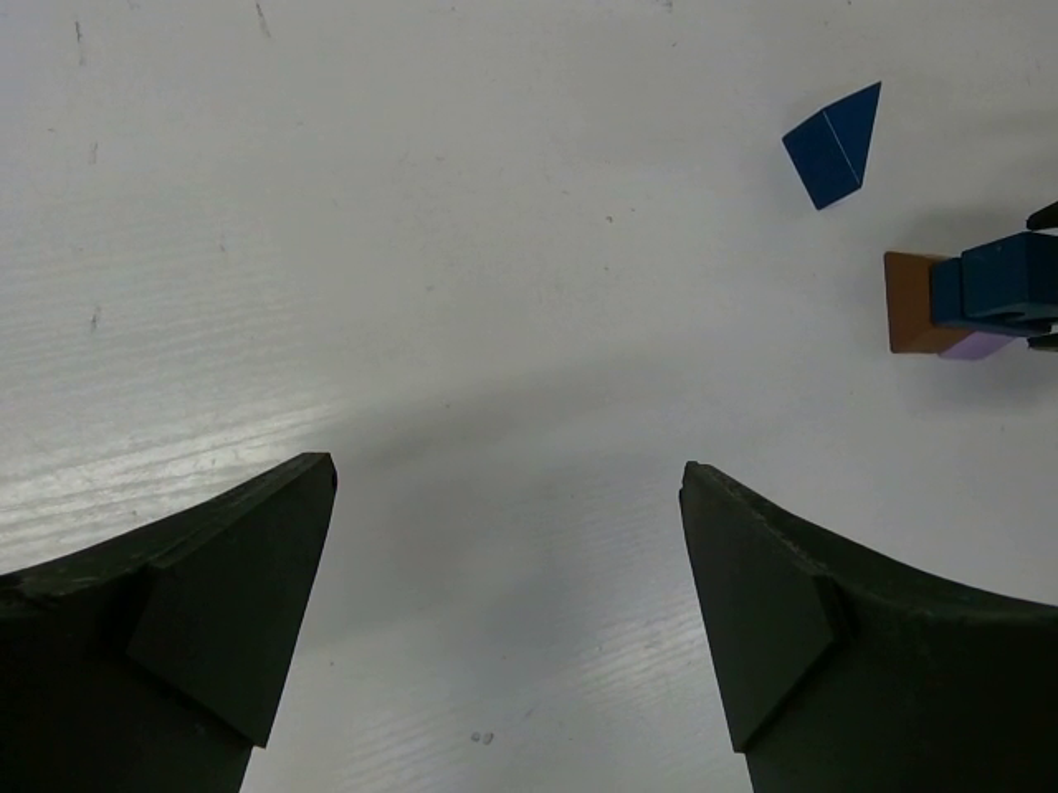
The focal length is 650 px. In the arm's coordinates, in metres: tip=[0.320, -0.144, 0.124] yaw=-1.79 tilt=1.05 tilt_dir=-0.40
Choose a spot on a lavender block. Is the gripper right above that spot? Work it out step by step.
Lavender block: pixel (979, 346)
Where the gripper would land: (429, 481)
Error right in the picture: about 0.274 m
Error up in the picture: about 0.071 m
Picture right, in the arm's axes = (cos(yaw), sin(yaw)) = (cos(-1.79), sin(-1.79)) = (-0.217, -0.976)
Picture up, in the arm's axes = (-sin(yaw), cos(yaw)) = (0.976, -0.217)
Move = error right * picture right + error up * picture up = 0.274 * (-0.217, -0.976) + 0.071 * (0.976, -0.217) = (0.010, -0.283) m
New position = tip + move = (0.320, -0.144) + (0.010, -0.283) = (0.330, -0.427) m
Length of the move = sqrt(0.010^2 + (-0.283)^2) = 0.283 m
Lined up (within 0.02 m)? 0.283 >= 0.02, so no
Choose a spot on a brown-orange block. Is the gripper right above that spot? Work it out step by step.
Brown-orange block: pixel (913, 331)
Where the gripper would land: (429, 481)
Error right in the picture: about 0.231 m
Error up in the picture: about 0.075 m
Picture right, in the arm's axes = (cos(yaw), sin(yaw)) = (cos(-1.79), sin(-1.79)) = (-0.217, -0.976)
Picture up, in the arm's axes = (-sin(yaw), cos(yaw)) = (0.976, -0.217)
Move = error right * picture right + error up * picture up = 0.231 * (-0.217, -0.976) + 0.075 * (0.976, -0.217) = (0.023, -0.242) m
New position = tip + move = (0.320, -0.144) + (0.023, -0.242) = (0.343, -0.386) m
Length of the move = sqrt(0.023^2 + (-0.242)^2) = 0.243 m
Lined up (within 0.02 m)? 0.243 >= 0.02, so no
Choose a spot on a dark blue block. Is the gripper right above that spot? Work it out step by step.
Dark blue block: pixel (1009, 273)
Where the gripper would land: (429, 481)
Error right in the picture: about 0.231 m
Error up in the picture: about 0.089 m
Picture right, in the arm's axes = (cos(yaw), sin(yaw)) = (cos(-1.79), sin(-1.79)) = (-0.217, -0.976)
Picture up, in the arm's axes = (-sin(yaw), cos(yaw)) = (0.976, -0.217)
Move = error right * picture right + error up * picture up = 0.231 * (-0.217, -0.976) + 0.089 * (0.976, -0.217) = (0.037, -0.245) m
New position = tip + move = (0.320, -0.144) + (0.037, -0.245) = (0.357, -0.389) m
Length of the move = sqrt(0.037^2 + (-0.245)^2) = 0.248 m
Lined up (within 0.02 m)? 0.248 >= 0.02, so no
